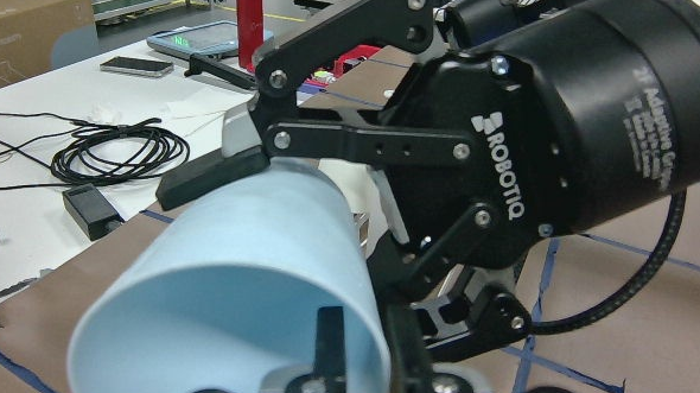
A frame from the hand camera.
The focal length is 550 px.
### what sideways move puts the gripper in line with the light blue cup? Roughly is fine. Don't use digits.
Left five centimetres.

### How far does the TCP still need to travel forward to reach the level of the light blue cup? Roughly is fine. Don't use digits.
Three centimetres.

